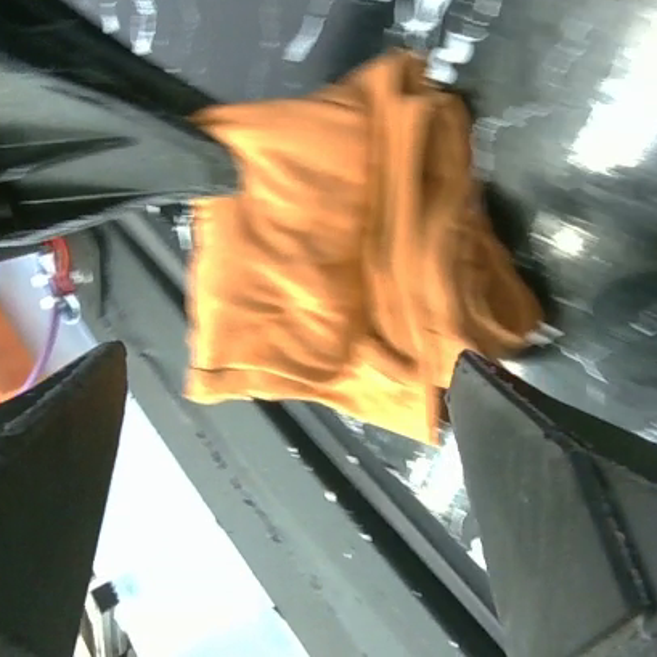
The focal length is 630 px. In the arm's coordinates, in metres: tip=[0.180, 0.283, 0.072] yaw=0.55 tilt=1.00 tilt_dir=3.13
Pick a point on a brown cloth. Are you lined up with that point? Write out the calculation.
Brown cloth: at (354, 267)
Where the gripper would land, going straight down: (403, 313)
Gap right in the picture ≈ -0.018 m
Gap up in the picture ≈ 0.009 m
Picture right, in the arm's axes = (cos(yaw), sin(yaw)) = (cos(0.55), sin(0.55)) = (0.853, 0.523)
Picture up, in the arm's axes = (-sin(yaw), cos(yaw)) = (-0.523, 0.853)
Move = gap right × picture right + gap up × picture up = -0.018 × (0.853, 0.523) + 0.009 × (-0.523, 0.853) = (-0.020, -0.002) m
Target = tip + move = (0.180, 0.283) + (-0.020, -0.002) = (0.160, 0.281) m
Distance to move = √((-0.020)² + (-0.002)²) = 0.02010 m
Lined up (within 0.02 m)? 0.02010 ≥ 0.02, so no
